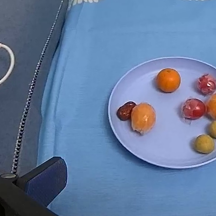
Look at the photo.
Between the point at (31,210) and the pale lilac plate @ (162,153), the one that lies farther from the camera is the pale lilac plate @ (162,153).
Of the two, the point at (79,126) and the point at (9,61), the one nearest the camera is the point at (9,61).
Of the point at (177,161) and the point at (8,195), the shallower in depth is the point at (8,195).
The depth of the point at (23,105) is 386 millimeters.
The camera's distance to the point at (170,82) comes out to 411 millimeters.
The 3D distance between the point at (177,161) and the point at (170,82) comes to 125 millimeters.
